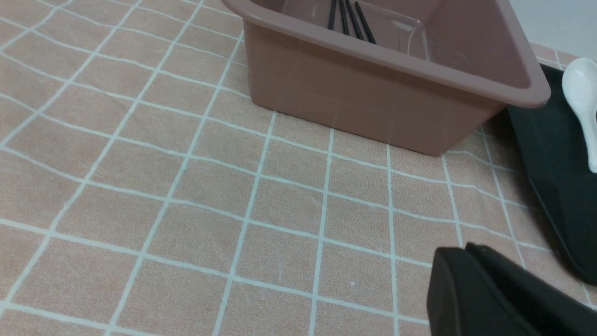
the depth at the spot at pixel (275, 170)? 28.3 centimeters.
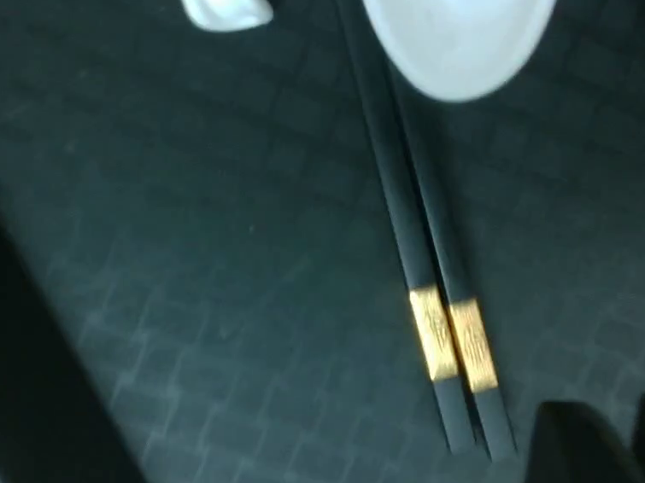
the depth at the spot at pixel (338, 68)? 15.7 centimeters.
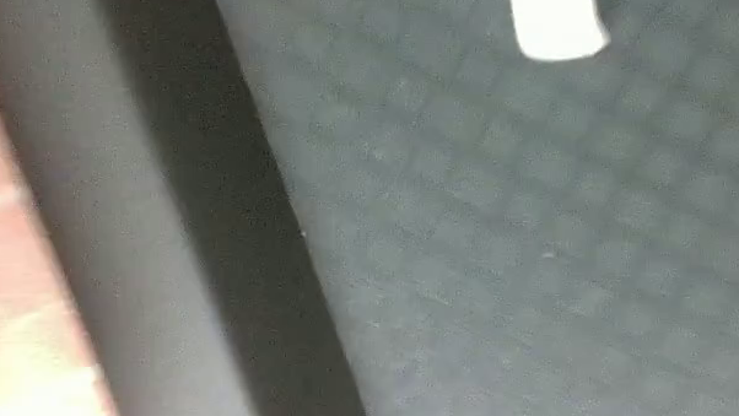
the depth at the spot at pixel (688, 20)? 20.5 centimeters.
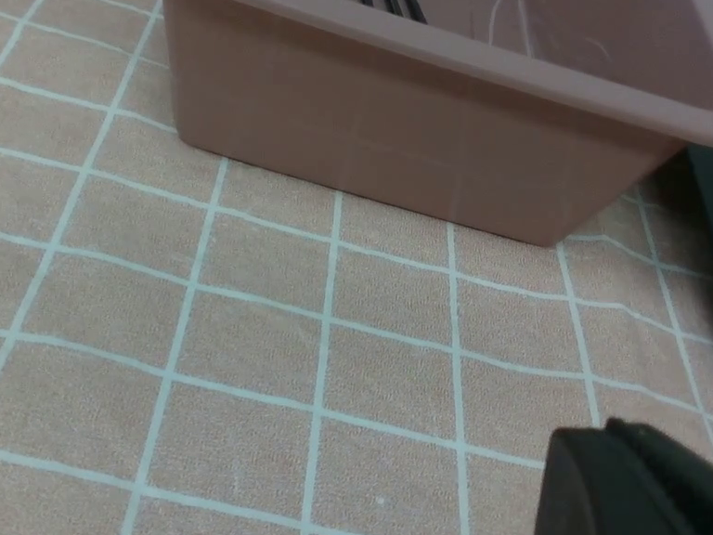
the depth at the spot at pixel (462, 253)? 32.8 centimeters.
